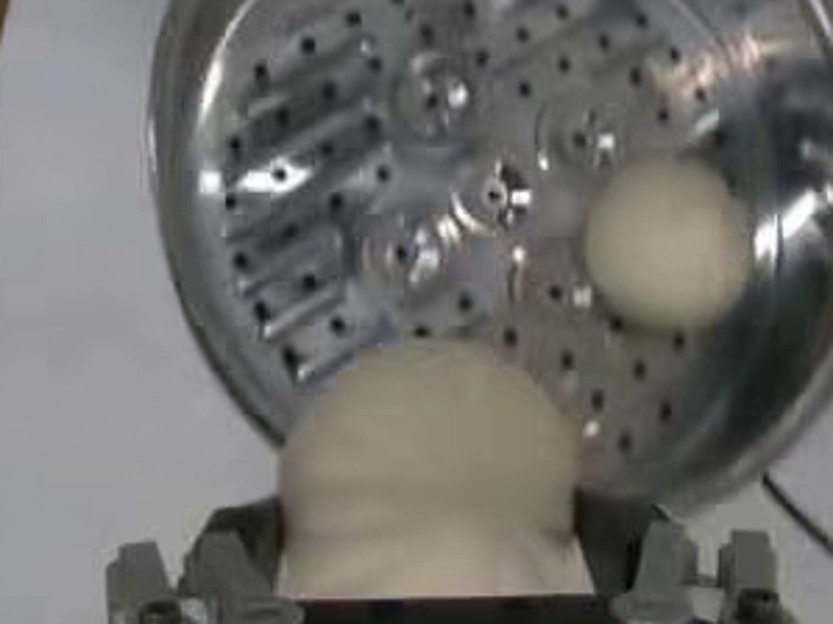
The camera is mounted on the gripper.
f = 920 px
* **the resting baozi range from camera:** 39 cm
